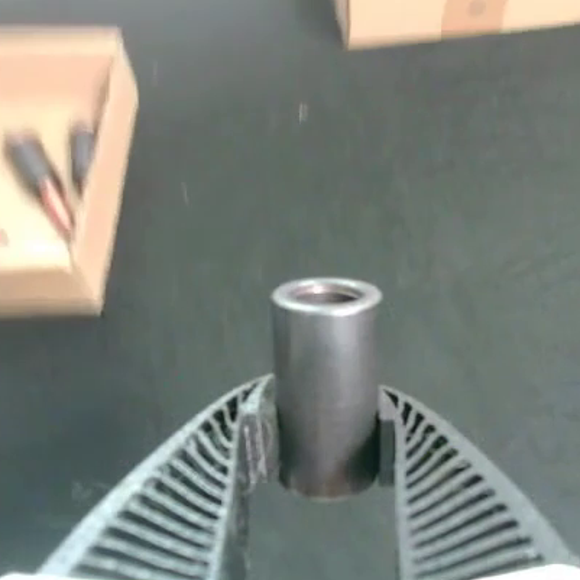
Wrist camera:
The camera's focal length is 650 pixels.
(1) What's the grasp width for the sleeve (centimetres)? No need to be exact. Leave out the unit.
Solution: 2
(2) What depth would a depth sensor at the camera report for the sleeve (centimetres)? No need to be exact. Leave out the unit.
Solution: 11
(3) How long is the sleeve in reality (centimetres)? No need to be exact. Leave out the unit.
Solution: 4
